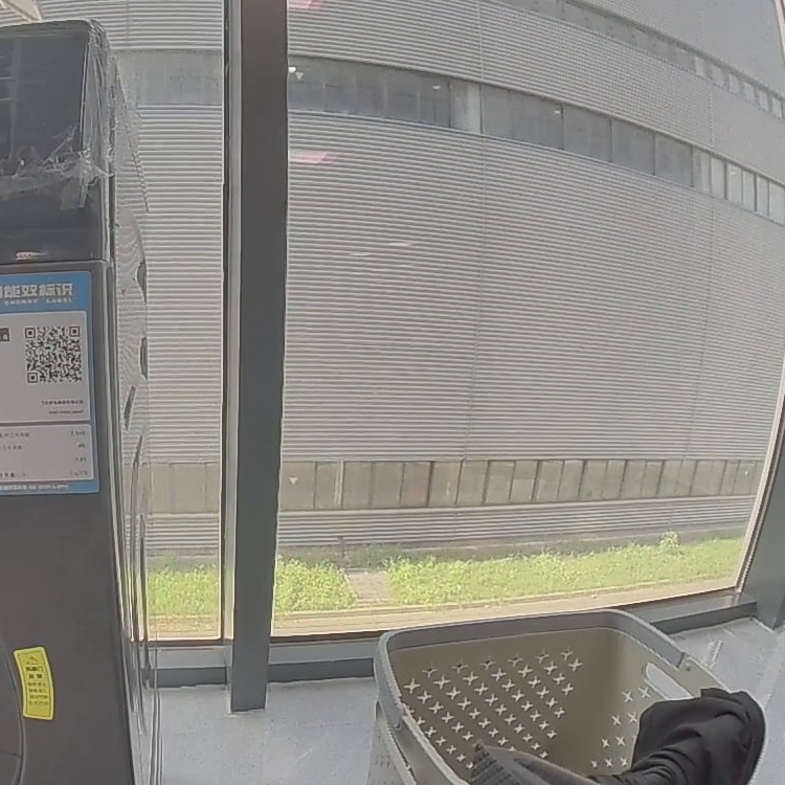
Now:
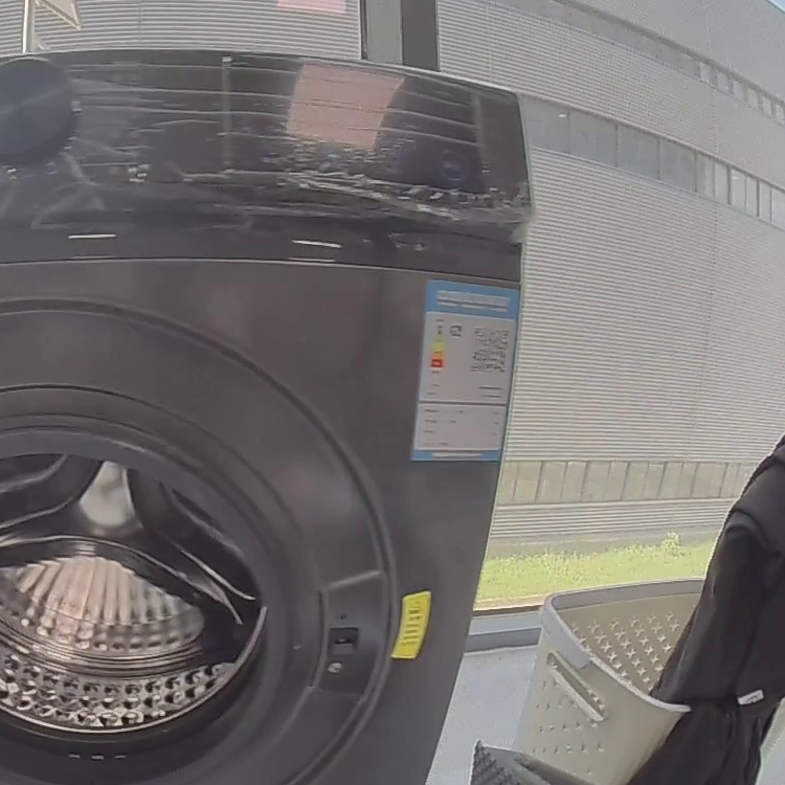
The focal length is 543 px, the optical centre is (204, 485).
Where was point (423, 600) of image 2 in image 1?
[38, 655]
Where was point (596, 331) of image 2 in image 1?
[508, 321]
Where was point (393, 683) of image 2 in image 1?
[36, 743]
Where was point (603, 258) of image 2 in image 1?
[514, 238]
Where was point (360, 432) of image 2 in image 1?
out of view
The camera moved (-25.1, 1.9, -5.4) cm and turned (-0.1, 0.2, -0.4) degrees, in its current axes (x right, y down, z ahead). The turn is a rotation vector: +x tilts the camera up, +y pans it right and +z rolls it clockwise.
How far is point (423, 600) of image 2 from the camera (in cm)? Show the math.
Match in image 1: (38, 655)
Lens distortion: too large to triangulate
Estimated depth: about 36.2 cm
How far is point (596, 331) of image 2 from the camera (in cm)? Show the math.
Match in image 1: (508, 321)
Lens distortion: too large to triangulate
Estimated depth: about 94.5 cm
